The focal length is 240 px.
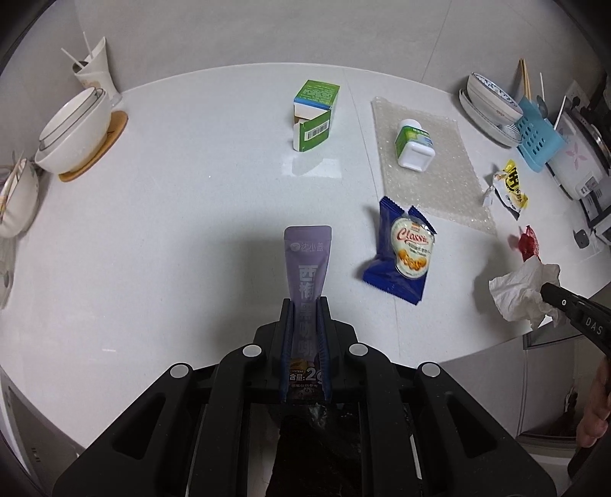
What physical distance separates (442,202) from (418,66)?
0.38 metres

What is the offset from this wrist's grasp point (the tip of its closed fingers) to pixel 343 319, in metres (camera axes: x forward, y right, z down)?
(0.069, 0.035, 0.025)

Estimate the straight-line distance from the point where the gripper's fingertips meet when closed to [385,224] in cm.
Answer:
12.3

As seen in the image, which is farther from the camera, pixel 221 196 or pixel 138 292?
pixel 221 196

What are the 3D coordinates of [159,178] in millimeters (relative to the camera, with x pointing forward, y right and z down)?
(247, -182, -93)

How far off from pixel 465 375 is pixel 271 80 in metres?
0.53

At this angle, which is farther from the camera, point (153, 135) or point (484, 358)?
point (153, 135)

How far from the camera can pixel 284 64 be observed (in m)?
0.38

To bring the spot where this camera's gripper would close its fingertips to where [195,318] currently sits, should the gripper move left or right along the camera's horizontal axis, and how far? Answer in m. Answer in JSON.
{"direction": "left", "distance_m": 0.097}

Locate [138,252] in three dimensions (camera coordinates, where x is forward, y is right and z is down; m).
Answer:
(0.210, -0.179, 0.000)

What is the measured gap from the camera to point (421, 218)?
22.3cm

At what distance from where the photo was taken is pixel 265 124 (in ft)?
0.95

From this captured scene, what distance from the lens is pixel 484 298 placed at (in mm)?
212

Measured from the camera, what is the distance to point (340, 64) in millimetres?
384

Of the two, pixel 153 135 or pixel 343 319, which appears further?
pixel 153 135

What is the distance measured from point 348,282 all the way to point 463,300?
0.14 metres

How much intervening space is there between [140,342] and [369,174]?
12.25 inches

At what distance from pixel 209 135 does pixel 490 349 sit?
0.45 m

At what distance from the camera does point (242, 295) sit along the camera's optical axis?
20.2cm

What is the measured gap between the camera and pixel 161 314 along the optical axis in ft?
0.62

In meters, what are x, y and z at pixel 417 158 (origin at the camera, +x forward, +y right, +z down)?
(0.245, 0.138, -0.113)

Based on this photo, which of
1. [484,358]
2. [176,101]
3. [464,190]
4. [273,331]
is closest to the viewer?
[273,331]

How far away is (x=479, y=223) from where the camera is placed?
251 millimetres

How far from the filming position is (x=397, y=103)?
34.3 cm

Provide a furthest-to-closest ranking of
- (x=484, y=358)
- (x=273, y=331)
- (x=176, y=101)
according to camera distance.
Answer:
(x=176, y=101) → (x=484, y=358) → (x=273, y=331)

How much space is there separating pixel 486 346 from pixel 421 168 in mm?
231

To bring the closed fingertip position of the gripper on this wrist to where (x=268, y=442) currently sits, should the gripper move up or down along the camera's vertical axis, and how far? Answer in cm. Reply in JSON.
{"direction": "down", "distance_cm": 12.8}
